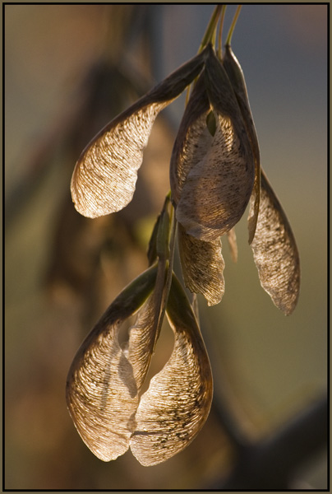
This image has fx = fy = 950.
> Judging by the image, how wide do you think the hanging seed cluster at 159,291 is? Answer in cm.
3.8cm
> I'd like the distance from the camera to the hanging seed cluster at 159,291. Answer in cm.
15.2cm
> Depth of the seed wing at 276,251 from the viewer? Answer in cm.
16.4cm
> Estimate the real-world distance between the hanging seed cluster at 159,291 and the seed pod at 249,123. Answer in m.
0.030m
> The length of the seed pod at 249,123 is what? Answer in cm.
3.2cm
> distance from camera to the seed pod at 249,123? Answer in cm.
15.1cm
